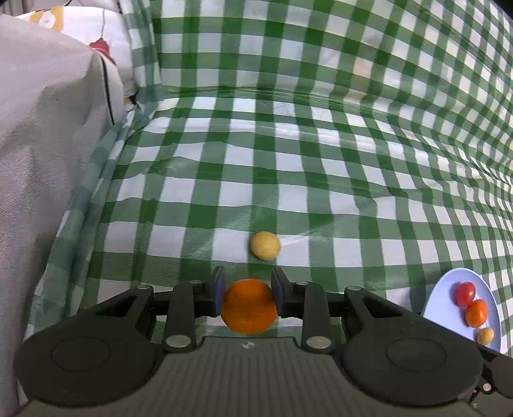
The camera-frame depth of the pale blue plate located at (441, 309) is 196 millimetres.
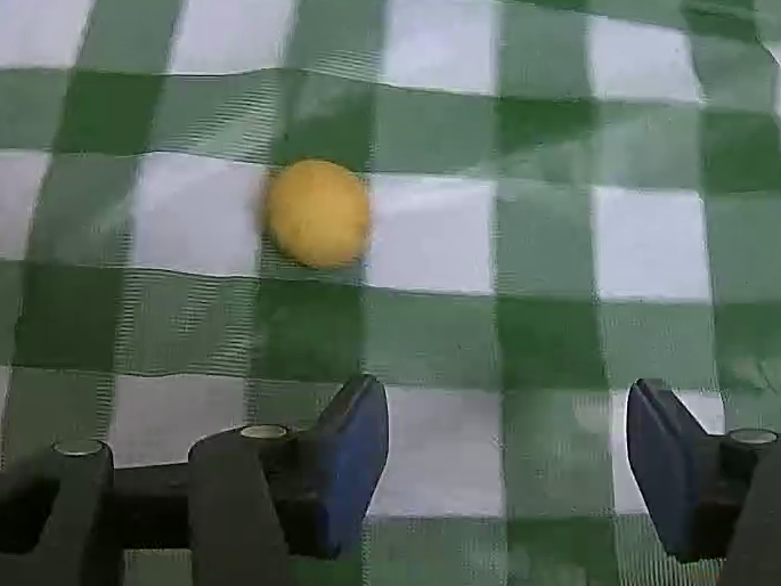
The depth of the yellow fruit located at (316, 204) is 193 millimetres.
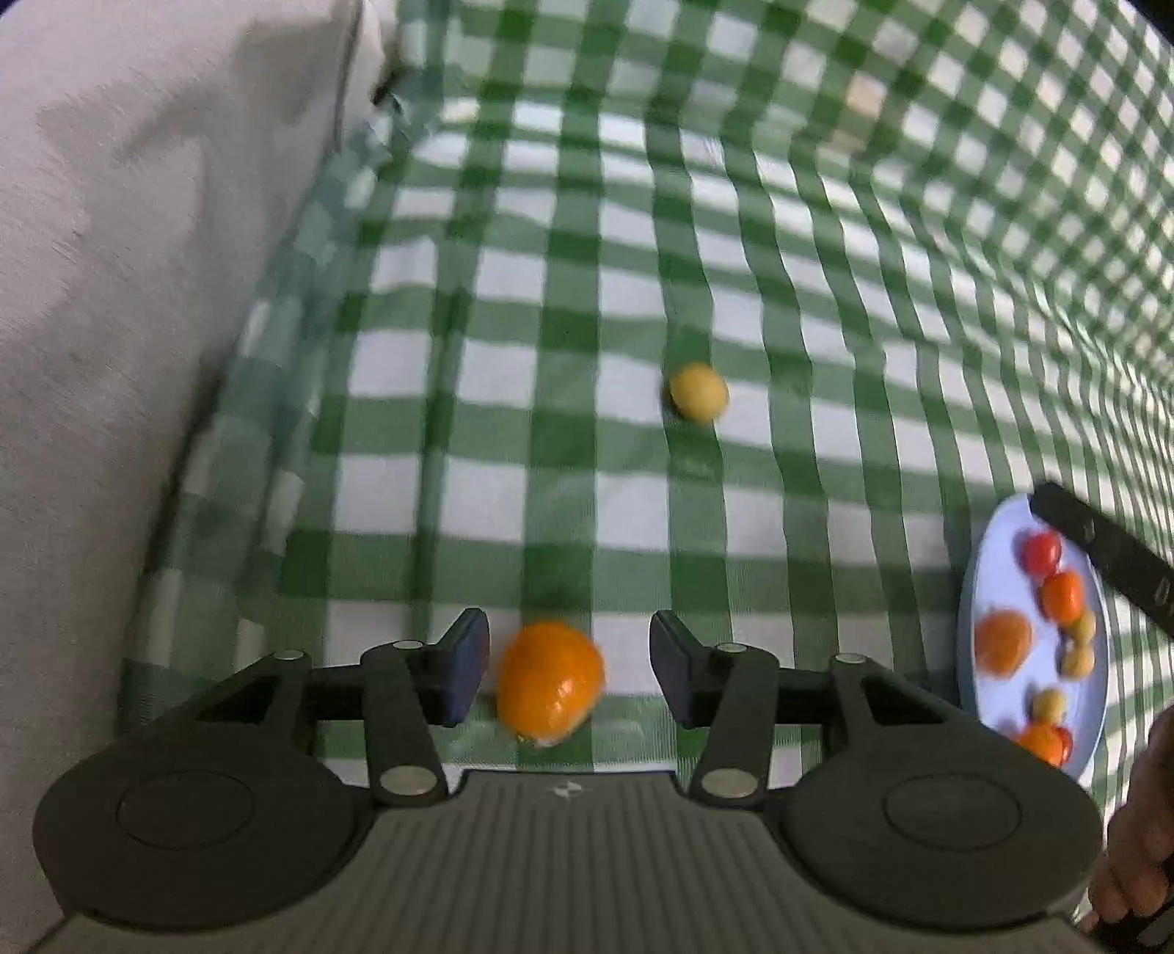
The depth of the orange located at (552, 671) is 164 millimetres.
